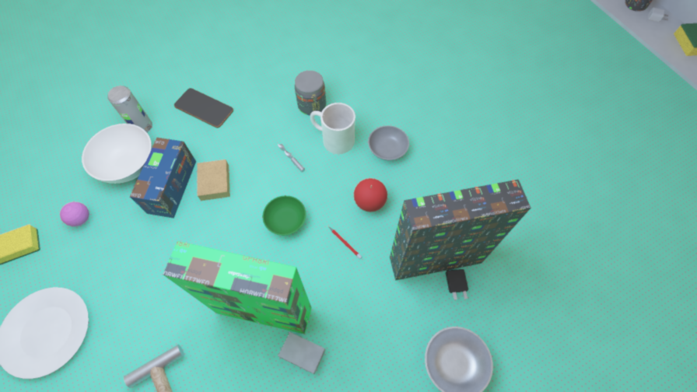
Tell me: the box located at (241, 286) or the bowl located at (117, 153), which is nearer the camera?
Answer: In the comparison between the box located at (241, 286) and the bowl located at (117, 153), the closer to the camera is the box.
Tell me: the surface at (158, 122) or the plate located at (42, 332), which is nearer the camera?
Answer: In the comparison between the surface at (158, 122) and the plate located at (42, 332), the closer to the camera is the plate located at (42, 332).
Tell me: the surface at (488, 235) or the surface at (36, 186), which is nearer the camera?
Answer: In the comparison between the surface at (488, 235) and the surface at (36, 186), the closer to the camera is the surface at (488, 235).
How far is the bowl located at (117, 153) to the surface at (488, 235)?
Answer: A straight line from the bowl located at (117, 153) to the surface at (488, 235) would be 35.6 inches long.
What depth does the camera see the surface at (25, 254) at?
Answer: The camera sees the surface at (25, 254) at a depth of 37.4 inches.
Depth reading at the pen located at (345, 243)?
Answer: The z-distance from the camera to the pen located at (345, 243) is 37.6 inches.
Depth estimate for the surface at (78, 342), please.
Answer: The camera is separated from the surface at (78, 342) by 33.7 inches.
I'd like the distance from the camera to the surface at (382, 226).
Answer: The z-distance from the camera to the surface at (382, 226) is 38.7 inches.
